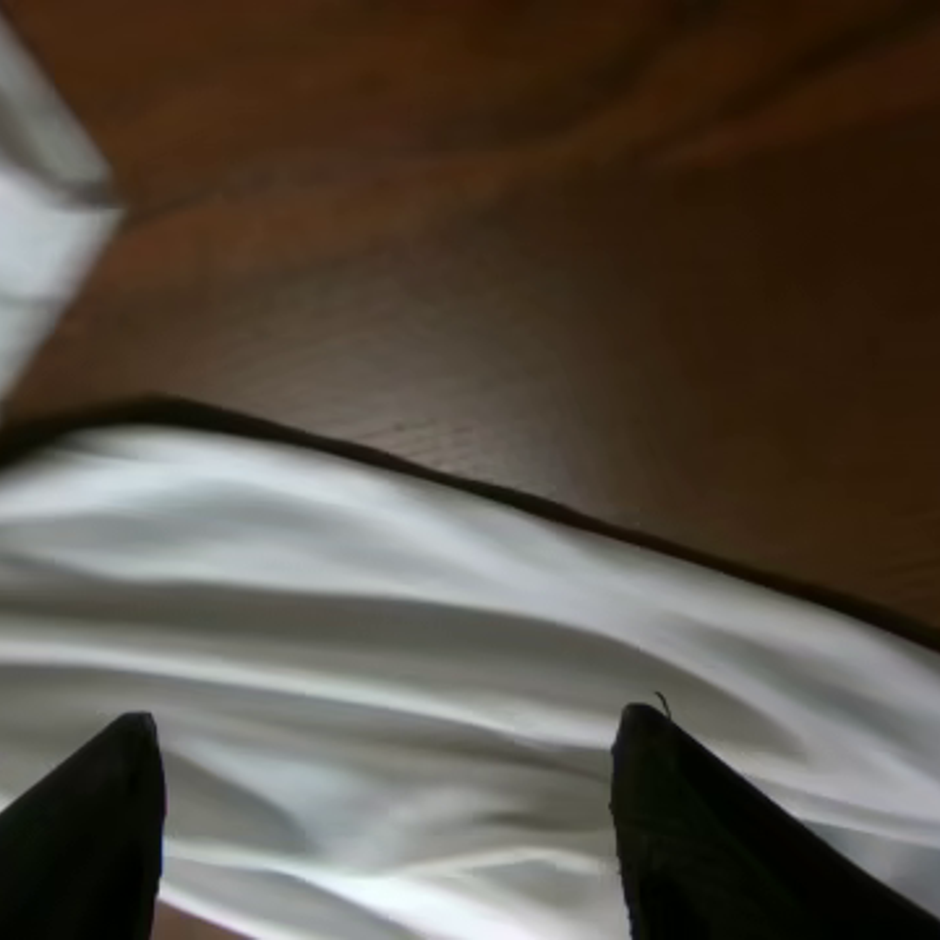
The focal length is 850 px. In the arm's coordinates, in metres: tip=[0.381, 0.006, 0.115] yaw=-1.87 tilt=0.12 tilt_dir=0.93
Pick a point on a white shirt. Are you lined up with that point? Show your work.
White shirt: at (335, 627)
Where the gripper would land: (442, 416)
Gap right in the picture ≈ -0.029 m
Gap up in the picture ≈ -0.065 m
Picture right, in the arm's axes = (cos(yaw), sin(yaw)) = (cos(-1.87), sin(-1.87)) = (-0.295, -0.956)
Picture up, in the arm's axes = (-sin(yaw), cos(yaw)) = (0.956, -0.295)
Move = gap right · picture right + gap up · picture up = -0.029 · (-0.295, -0.956) + (-0.065) · (0.956, -0.295) = (-0.054, 0.047) m
Target = tip + move = (0.381, 0.006) + (-0.054, 0.047) = (0.327, 0.053) m
Distance to move = √((-0.054)² + 0.047²) = 0.072 m
Lined up (within 0.02 m)? 0.072 ≥ 0.02, so no
